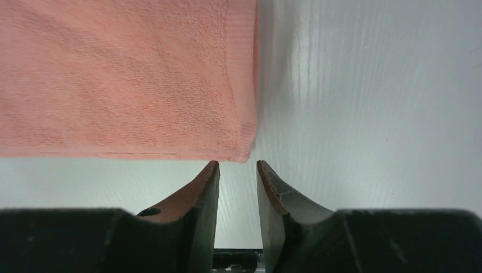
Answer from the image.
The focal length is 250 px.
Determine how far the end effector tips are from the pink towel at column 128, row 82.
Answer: Approx. 96 mm
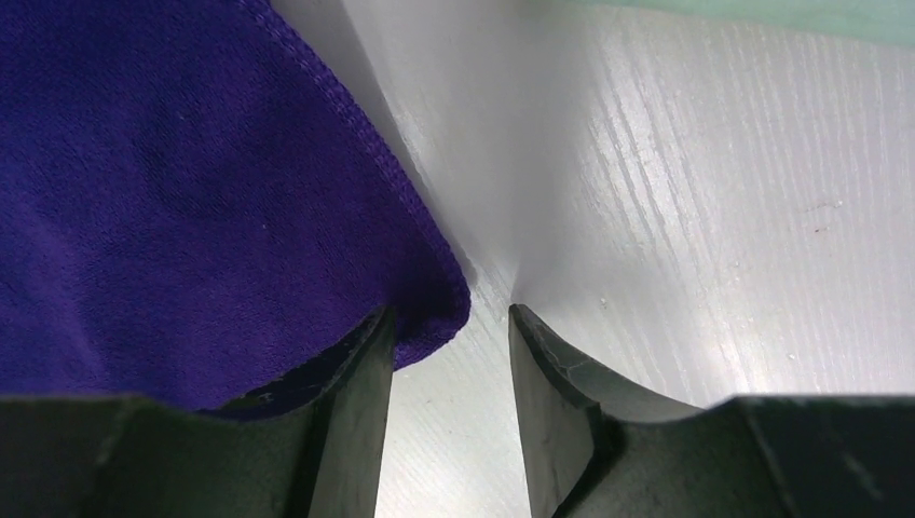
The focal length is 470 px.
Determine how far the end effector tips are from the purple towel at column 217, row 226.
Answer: Approx. 79 mm
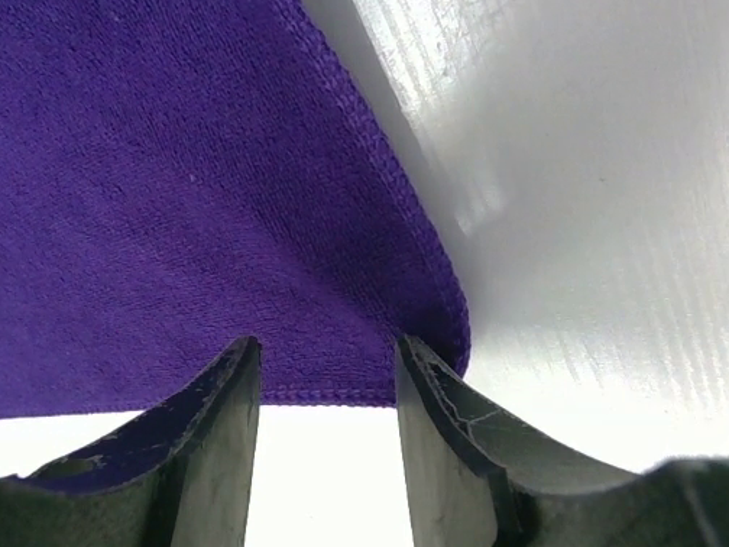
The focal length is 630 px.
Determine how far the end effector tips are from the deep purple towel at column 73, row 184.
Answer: Approx. 88 mm
